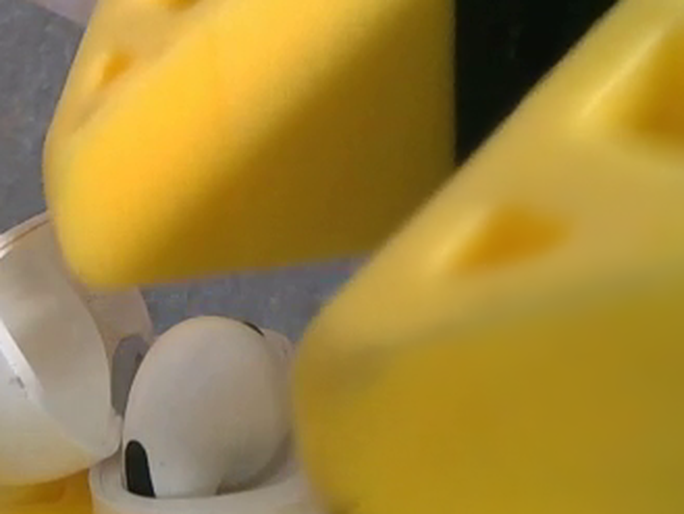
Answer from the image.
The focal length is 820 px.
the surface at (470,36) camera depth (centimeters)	10.7
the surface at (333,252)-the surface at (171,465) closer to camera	surface at (171,465)
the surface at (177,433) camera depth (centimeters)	6.9
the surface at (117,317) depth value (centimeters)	8.3
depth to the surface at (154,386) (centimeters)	7.0
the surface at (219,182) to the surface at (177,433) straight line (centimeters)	2.6
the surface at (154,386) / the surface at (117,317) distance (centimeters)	1.5
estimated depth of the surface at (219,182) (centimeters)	8.3
